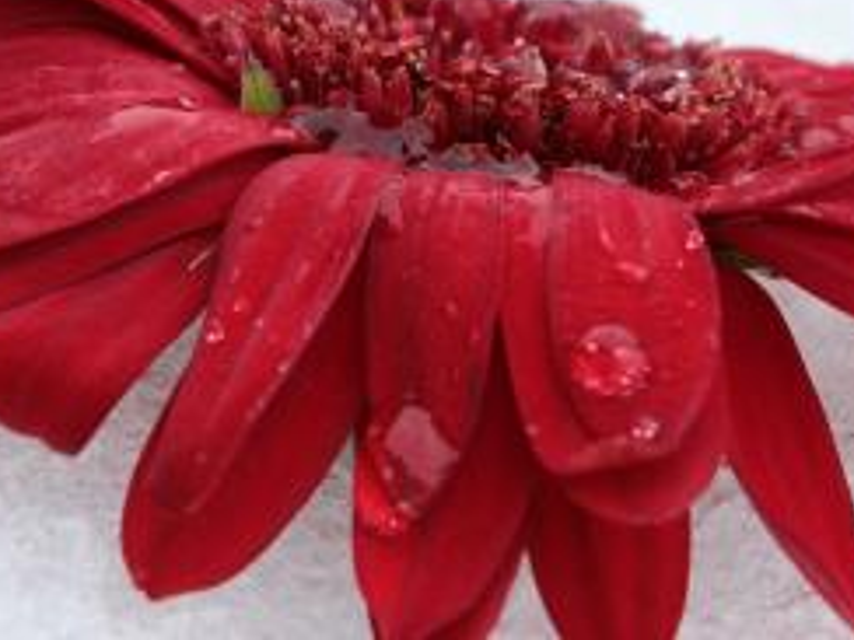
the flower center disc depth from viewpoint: 230 millimetres
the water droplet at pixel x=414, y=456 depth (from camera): 190 millimetres
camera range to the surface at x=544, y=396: 190 millimetres
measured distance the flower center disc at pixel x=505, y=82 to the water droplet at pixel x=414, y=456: 46 millimetres
